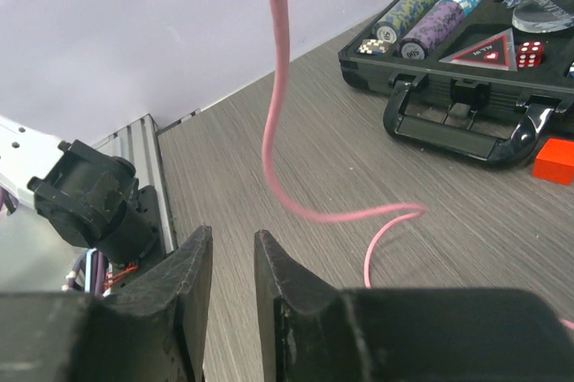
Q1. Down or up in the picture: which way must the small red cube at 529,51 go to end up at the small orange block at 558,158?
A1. down

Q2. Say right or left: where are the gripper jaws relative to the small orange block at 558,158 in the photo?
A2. left

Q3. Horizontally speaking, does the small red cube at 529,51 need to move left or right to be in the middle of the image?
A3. left

